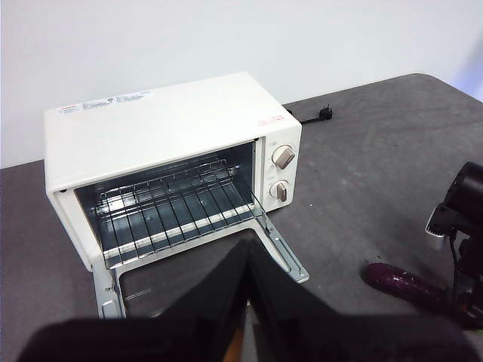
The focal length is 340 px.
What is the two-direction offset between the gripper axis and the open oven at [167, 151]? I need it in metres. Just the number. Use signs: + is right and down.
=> (-0.110, 0.054)
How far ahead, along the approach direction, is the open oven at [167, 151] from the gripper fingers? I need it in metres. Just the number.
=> 0.346
